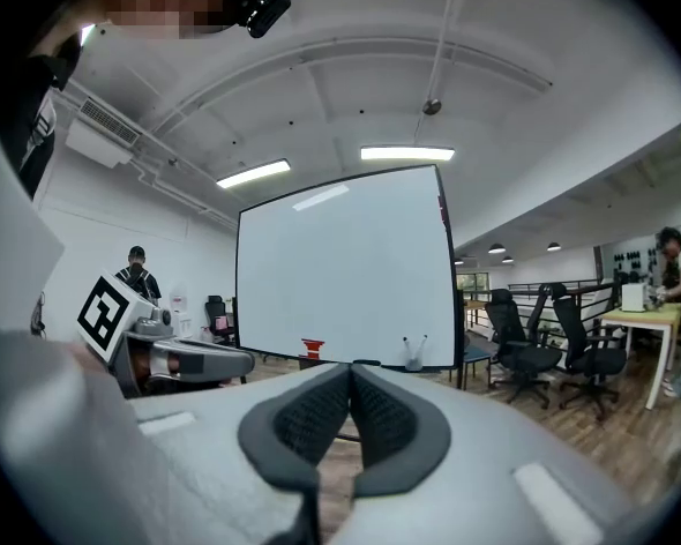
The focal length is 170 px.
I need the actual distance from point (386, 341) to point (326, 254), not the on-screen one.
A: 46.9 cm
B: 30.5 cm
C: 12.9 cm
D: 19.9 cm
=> A: 46.9 cm
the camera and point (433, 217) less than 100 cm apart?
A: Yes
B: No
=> A: Yes
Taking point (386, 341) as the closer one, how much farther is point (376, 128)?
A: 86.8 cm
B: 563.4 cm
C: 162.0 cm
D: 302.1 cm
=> C: 162.0 cm
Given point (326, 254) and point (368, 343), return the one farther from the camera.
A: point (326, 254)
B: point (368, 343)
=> A: point (326, 254)
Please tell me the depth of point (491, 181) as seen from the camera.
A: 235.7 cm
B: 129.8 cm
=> A: 235.7 cm
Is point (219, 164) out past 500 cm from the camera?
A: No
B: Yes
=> A: No
